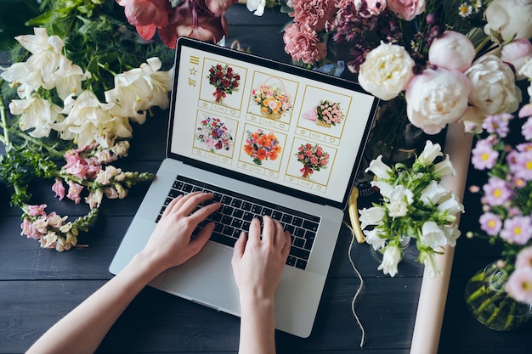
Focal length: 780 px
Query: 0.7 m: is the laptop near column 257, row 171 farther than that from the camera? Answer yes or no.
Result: Yes.
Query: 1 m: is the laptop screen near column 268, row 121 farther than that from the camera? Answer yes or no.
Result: Yes.
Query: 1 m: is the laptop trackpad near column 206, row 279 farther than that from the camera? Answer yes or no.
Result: Yes.
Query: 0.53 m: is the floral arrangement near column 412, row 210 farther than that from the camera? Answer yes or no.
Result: Yes.
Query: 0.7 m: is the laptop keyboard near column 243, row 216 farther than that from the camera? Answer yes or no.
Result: Yes.
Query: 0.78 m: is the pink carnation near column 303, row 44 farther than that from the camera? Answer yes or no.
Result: Yes.
